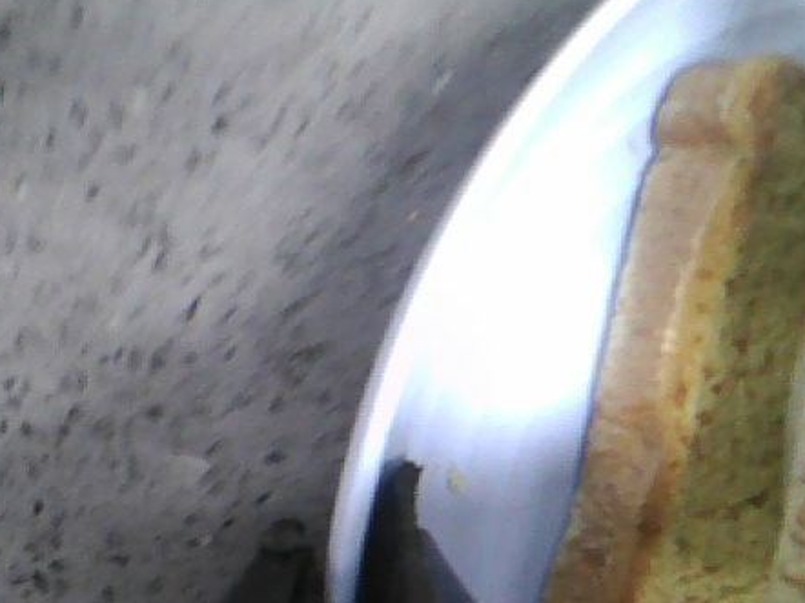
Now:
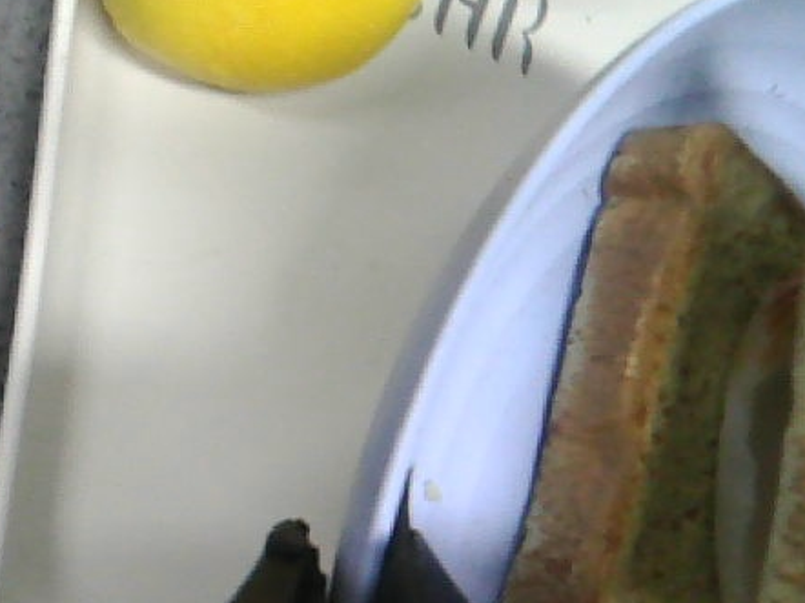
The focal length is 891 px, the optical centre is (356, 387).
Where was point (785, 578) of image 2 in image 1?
moved
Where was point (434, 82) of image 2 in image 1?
out of view
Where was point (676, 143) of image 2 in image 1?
moved
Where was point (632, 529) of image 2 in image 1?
moved
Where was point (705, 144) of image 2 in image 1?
moved
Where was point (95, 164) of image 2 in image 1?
out of view
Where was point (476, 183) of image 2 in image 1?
out of view
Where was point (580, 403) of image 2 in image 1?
moved
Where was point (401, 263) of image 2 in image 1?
out of view
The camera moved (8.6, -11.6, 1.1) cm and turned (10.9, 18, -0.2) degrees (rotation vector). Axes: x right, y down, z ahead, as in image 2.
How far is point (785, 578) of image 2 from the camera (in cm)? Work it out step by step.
In image 1: it moved, so can't triangulate
Depth ≈ 11.6 cm
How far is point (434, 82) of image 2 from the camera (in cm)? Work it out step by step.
In image 1: out of view, so can't triangulate
Depth ≈ 25.0 cm
